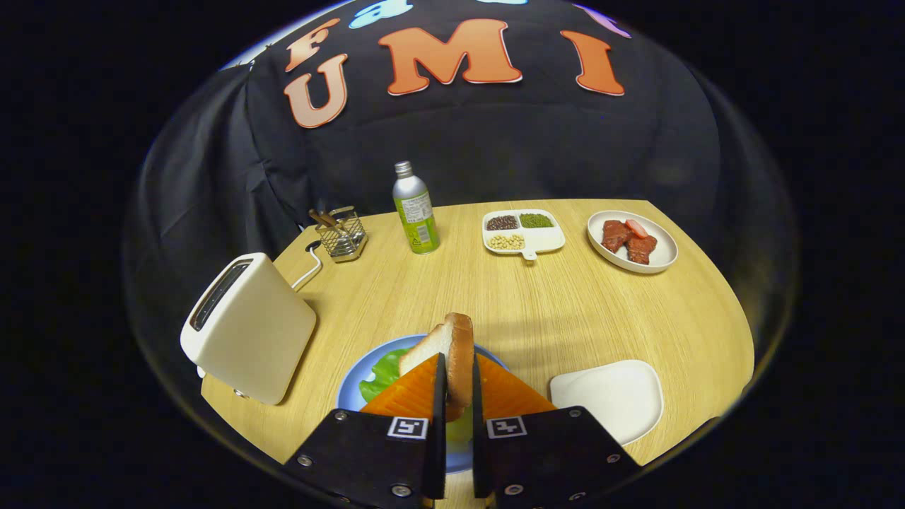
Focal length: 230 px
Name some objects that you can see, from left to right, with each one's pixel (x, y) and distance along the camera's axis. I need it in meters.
- metal wire basket: [346, 241]; 0.475 m
- blue plate: [349, 397]; 0.197 m
- green bottle: [411, 195]; 0.385 m
- white divided tray: [537, 240]; 0.430 m

